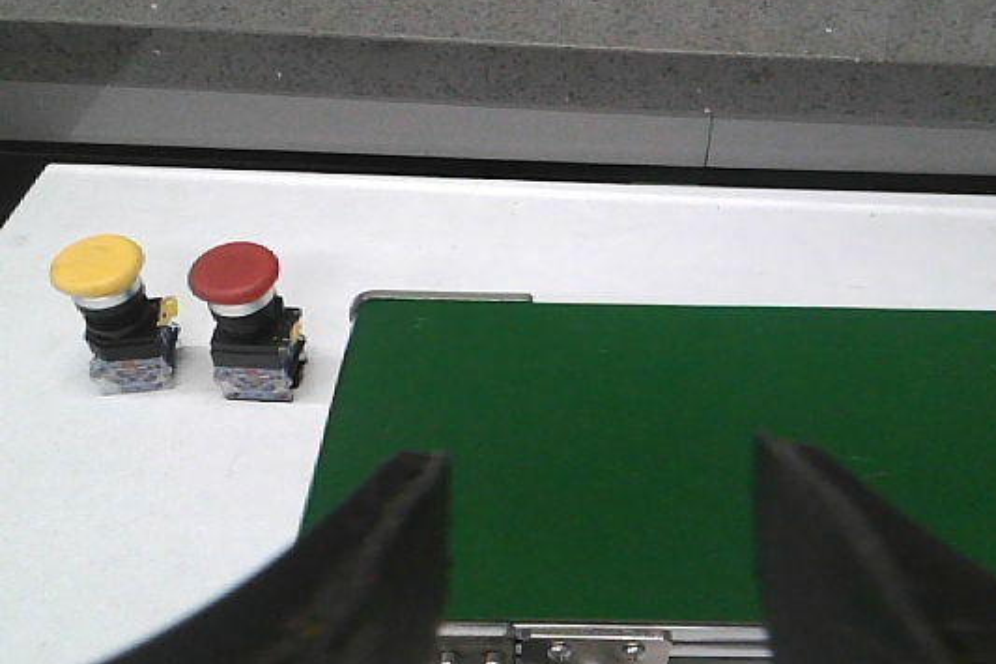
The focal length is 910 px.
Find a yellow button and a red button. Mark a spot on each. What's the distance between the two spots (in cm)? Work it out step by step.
Yellow button: pixel (101, 264), depth ≈ 40.8 cm
Red button: pixel (234, 274), depth ≈ 40.7 cm
Gap across the image ≈ 5.9 cm
Depth gap = 40.8 − 40.7 = 0.1 cm
Total distance = √(gap across the image² + depth gap²) = √(5.9² + 0.1²) = 5.9 cm
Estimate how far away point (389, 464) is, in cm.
11.3
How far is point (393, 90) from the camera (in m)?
0.545
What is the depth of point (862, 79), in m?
0.531
